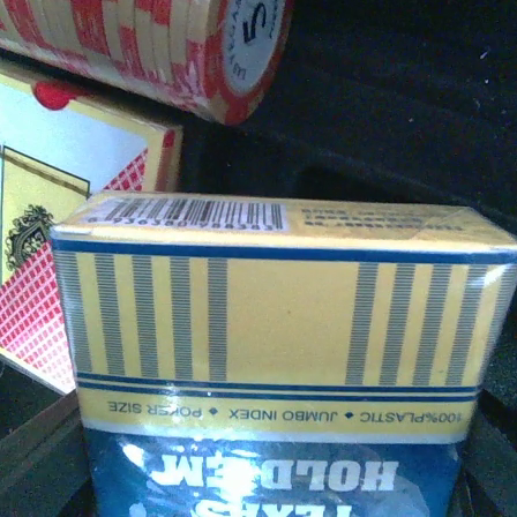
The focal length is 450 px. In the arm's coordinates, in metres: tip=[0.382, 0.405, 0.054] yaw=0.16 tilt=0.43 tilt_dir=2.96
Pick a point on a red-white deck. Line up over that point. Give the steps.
Red-white deck: pixel (20, 275)
Where the gripper would land: (273, 399)
Error right in the picture ~ -0.082 m
Error up in the picture ~ 0.012 m
Picture right, in the arm's axes = (cos(yaw), sin(yaw)) = (cos(0.16), sin(0.16)) = (0.987, 0.159)
Picture up, in the arm's axes = (-sin(yaw), cos(yaw)) = (-0.159, 0.987)
Move = error right * picture right + error up * picture up = -0.082 * (0.987, 0.159) + 0.012 * (-0.159, 0.987) = (-0.083, -0.001) m
Goal = tip + move = (0.382, 0.405) + (-0.083, -0.001) = (0.299, 0.404) m
Distance to move = sqrt((-0.083)**2 + (-0.001)**2) = 0.083 m
Lined up to begin with (within 0.02 m)? 0.083 >= 0.02, so no
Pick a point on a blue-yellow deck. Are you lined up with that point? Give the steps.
Blue-yellow deck: pixel (291, 311)
Where the gripper would land: (273, 399)
Error right in the picture ~ 0.010 m
Error up in the picture ~ 0.032 m
Picture right, in the arm's axes = (cos(yaw), sin(yaw)) = (cos(0.16), sin(0.16)) = (0.987, 0.159)
Picture up, in the arm's axes = (-sin(yaw), cos(yaw)) = (-0.159, 0.987)
Move = error right * picture right + error up * picture up = 0.010 * (0.987, 0.159) + 0.032 * (-0.159, 0.987) = (0.005, 0.033) m
Goal = tip + move = (0.382, 0.405) + (0.005, 0.033) = (0.387, 0.438) m
Distance to move = sqrt(0.005**2 + 0.033**2) = 0.033 m
Lined up (within 0.02 m)? 0.033 >= 0.02, so no
